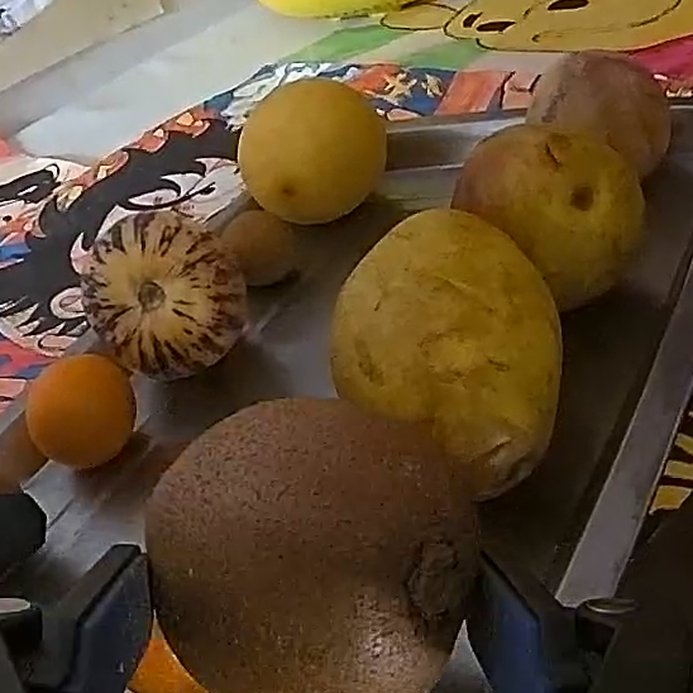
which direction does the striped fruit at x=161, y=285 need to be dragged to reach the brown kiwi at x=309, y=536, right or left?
right
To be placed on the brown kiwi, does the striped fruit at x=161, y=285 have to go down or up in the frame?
down
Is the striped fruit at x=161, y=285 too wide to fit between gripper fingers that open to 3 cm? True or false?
true
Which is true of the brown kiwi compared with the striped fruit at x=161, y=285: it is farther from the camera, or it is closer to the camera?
closer
